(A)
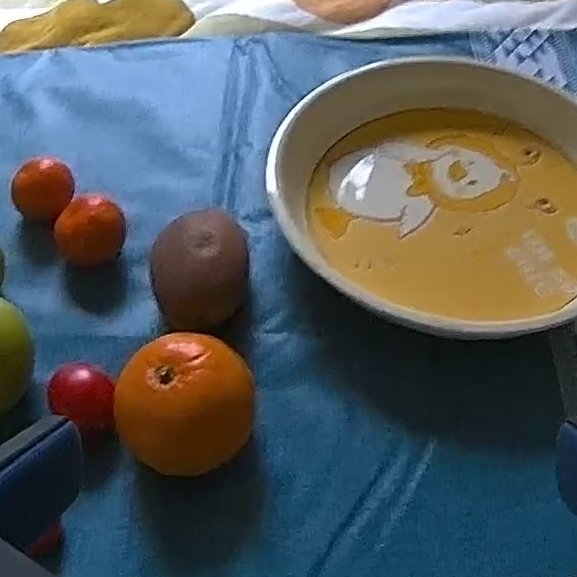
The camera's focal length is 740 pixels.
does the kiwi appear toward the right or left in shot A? left
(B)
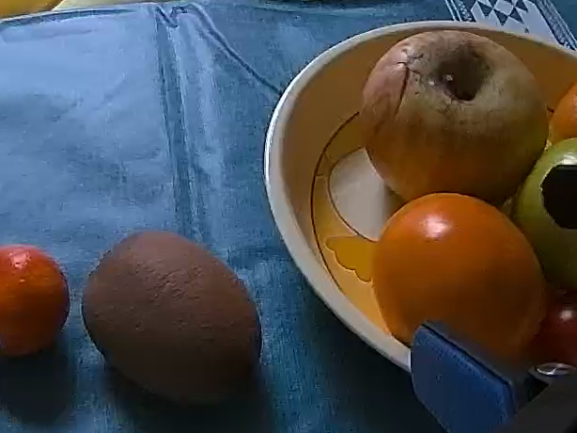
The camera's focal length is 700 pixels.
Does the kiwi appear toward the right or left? left
